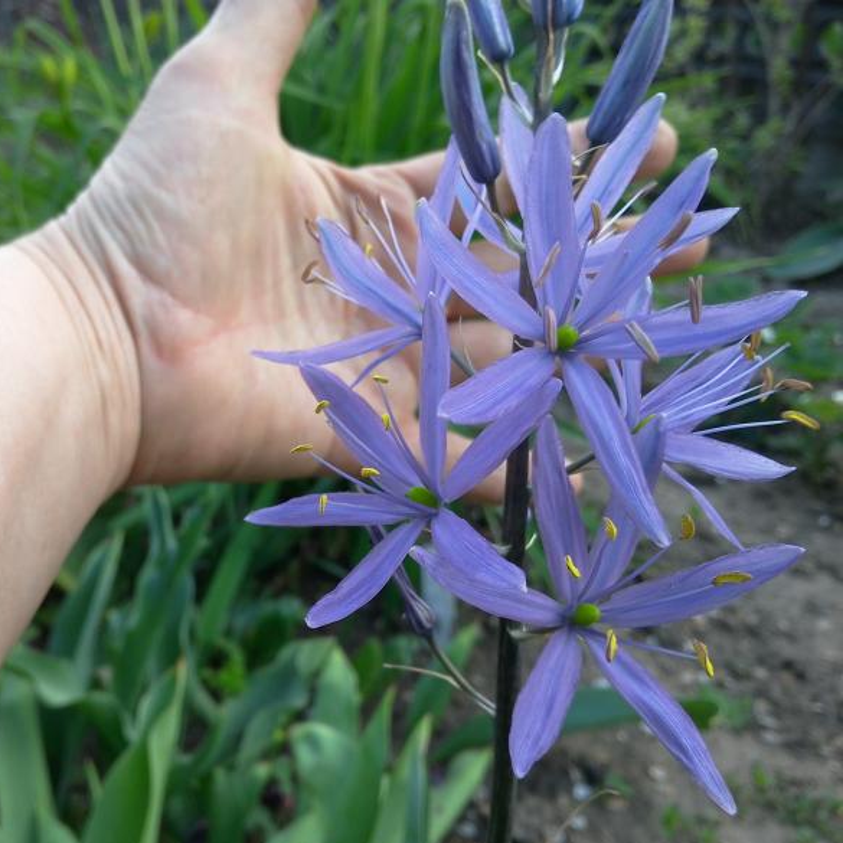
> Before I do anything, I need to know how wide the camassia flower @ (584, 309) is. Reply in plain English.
The real width of the camassia flower @ (584, 309) is roughly 7.0 cm.
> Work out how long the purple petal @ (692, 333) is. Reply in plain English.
In real life, the purple petal @ (692, 333) is about 3.8 cm long.
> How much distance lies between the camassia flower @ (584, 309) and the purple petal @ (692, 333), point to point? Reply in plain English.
The segment joining the camassia flower @ (584, 309) and the purple petal @ (692, 333) has a length of 1.8 cm.
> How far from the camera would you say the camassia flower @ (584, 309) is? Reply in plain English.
From the viewpoint of this photo, the camassia flower @ (584, 309) is 25.8 cm away.
